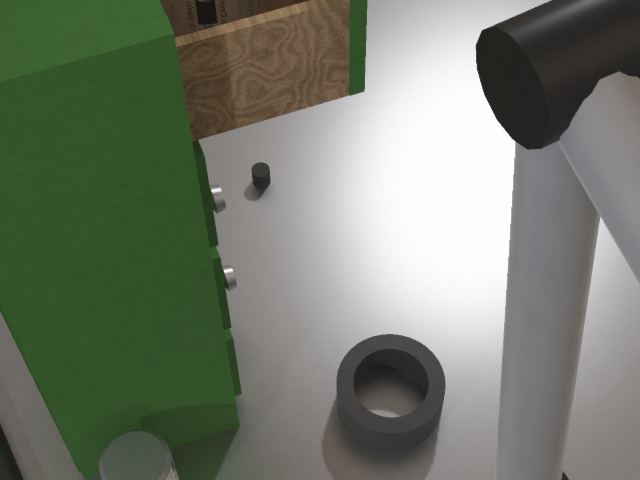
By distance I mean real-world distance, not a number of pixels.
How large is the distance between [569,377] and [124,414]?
44.8cm

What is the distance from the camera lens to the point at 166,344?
105.1cm

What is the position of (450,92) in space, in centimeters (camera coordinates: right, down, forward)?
(15.9, -18.0, 147.5)

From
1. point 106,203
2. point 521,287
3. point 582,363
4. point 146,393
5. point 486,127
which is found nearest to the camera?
point 521,287

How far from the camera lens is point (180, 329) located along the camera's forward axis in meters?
1.039

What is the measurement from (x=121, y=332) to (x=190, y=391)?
155 mm

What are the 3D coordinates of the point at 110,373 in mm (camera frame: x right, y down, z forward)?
(-184, 117, 1058)

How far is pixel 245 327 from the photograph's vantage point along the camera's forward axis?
1306 millimetres

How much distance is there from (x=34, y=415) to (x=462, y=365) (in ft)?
1.479

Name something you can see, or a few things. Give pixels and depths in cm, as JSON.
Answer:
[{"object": "cylinder", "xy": [261, 175], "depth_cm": 138.3}]

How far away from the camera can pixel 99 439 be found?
1157 millimetres

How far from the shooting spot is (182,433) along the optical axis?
1211mm

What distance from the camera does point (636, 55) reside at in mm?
645

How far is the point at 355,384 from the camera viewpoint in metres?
1.255

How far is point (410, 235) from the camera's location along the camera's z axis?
1366mm

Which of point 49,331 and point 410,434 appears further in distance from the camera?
point 410,434

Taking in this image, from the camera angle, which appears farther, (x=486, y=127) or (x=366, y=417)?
(x=486, y=127)

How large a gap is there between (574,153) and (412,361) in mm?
616
